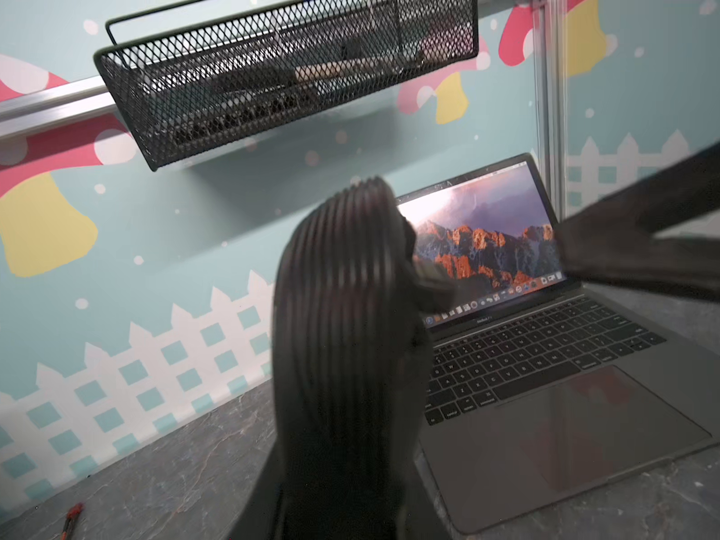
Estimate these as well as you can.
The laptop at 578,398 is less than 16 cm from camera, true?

no

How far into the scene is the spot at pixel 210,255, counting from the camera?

43.9 cm

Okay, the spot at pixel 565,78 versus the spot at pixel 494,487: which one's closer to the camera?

the spot at pixel 494,487

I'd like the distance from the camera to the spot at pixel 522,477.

27.4 cm

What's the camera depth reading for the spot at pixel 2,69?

29.8 cm

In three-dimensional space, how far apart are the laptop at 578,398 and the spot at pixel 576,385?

1.6 cm

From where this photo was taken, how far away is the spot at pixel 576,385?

34.5 cm

